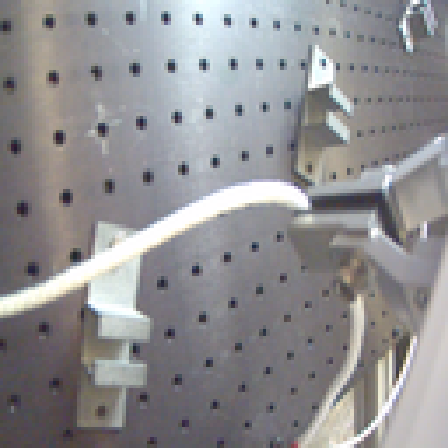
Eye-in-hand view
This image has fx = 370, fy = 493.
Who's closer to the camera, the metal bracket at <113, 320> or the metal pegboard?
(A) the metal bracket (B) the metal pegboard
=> A
